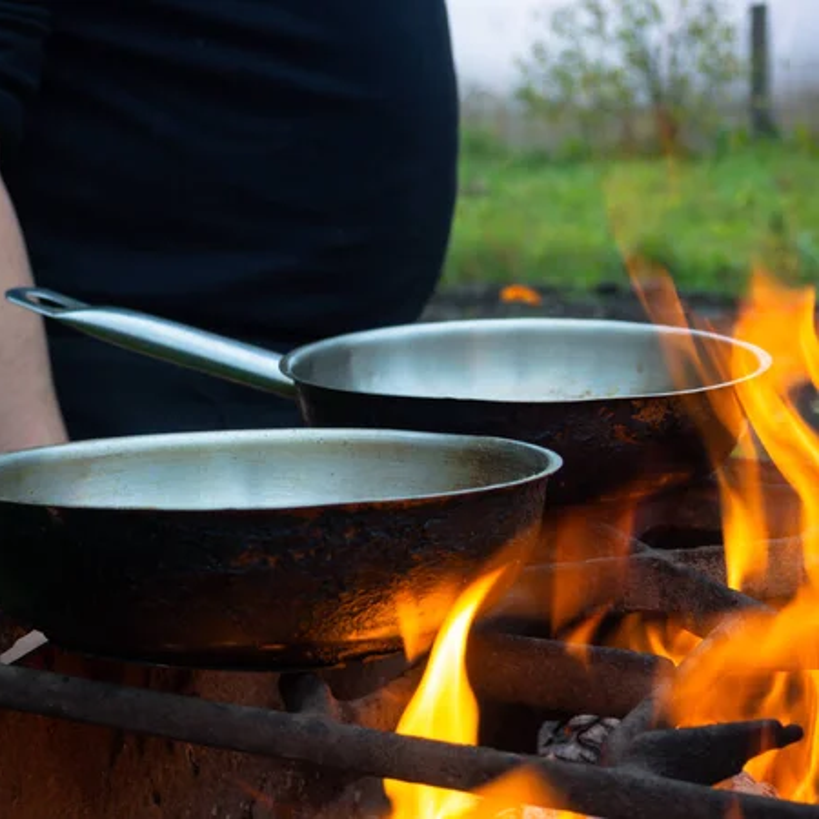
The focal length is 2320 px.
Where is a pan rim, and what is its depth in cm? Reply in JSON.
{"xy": [261, 437], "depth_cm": 115.1}
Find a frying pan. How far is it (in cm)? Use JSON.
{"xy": [488, 386], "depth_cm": 139.2}
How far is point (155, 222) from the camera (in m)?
1.575
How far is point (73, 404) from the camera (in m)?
1.613
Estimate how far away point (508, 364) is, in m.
1.390
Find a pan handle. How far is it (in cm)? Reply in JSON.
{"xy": [161, 339], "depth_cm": 131.9}
